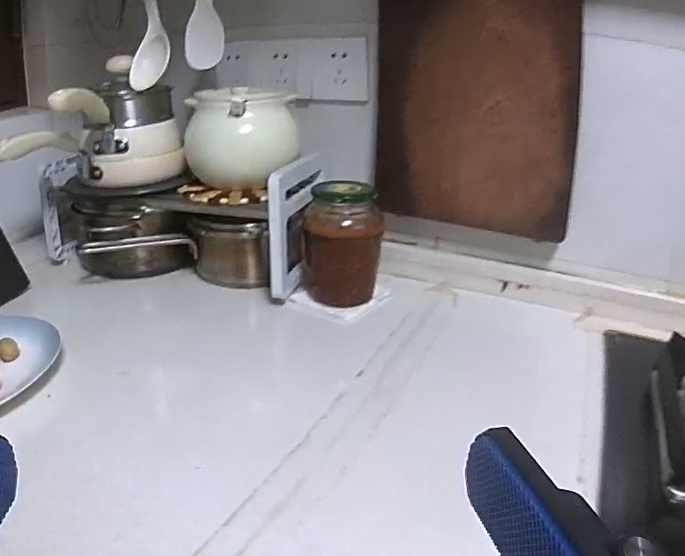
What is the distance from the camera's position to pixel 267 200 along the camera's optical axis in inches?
24.92

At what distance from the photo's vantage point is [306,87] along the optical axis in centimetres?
76.2

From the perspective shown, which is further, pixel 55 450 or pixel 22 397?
pixel 22 397

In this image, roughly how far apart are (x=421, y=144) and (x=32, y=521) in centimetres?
61.1

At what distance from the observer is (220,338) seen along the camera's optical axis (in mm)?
617

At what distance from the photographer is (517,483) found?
0.301 feet

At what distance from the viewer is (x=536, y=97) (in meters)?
0.62

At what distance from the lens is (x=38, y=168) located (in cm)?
71.7

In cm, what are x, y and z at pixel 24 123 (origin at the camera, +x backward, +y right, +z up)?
(-73.7, -49.2, 24.8)

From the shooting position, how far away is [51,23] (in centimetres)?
73.0

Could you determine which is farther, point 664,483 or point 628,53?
point 628,53

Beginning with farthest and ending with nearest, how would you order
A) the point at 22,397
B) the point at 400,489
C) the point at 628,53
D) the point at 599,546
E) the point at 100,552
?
the point at 628,53, the point at 22,397, the point at 400,489, the point at 100,552, the point at 599,546

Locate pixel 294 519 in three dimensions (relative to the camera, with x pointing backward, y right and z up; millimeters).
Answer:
(-372, -30, -175)

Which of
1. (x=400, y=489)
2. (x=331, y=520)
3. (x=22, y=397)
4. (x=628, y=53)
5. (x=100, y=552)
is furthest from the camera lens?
(x=628, y=53)

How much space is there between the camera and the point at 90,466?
0.40 metres

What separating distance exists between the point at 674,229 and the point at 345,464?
0.52 meters

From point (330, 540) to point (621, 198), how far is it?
54.5 cm

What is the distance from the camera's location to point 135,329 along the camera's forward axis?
0.62 m

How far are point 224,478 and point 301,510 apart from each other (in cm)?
7.0

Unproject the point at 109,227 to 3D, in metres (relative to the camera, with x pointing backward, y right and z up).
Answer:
(-0.712, -0.321, 0.070)

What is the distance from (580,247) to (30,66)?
2.929 ft

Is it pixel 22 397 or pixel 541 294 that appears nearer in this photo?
pixel 22 397

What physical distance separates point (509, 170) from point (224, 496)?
50.8cm
